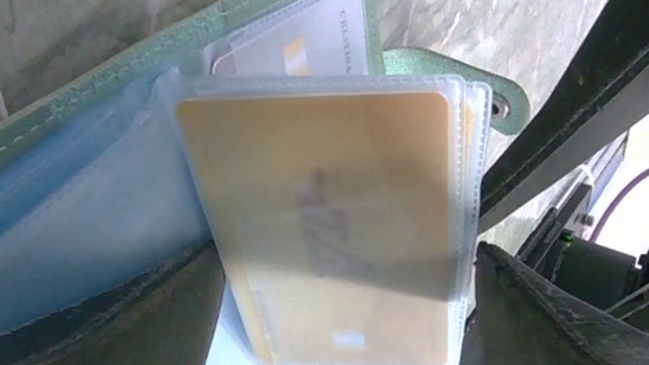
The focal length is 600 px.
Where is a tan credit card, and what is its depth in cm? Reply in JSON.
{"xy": [321, 167], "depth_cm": 12.6}
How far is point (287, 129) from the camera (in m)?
0.121
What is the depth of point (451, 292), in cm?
14.5
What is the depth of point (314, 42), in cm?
16.5
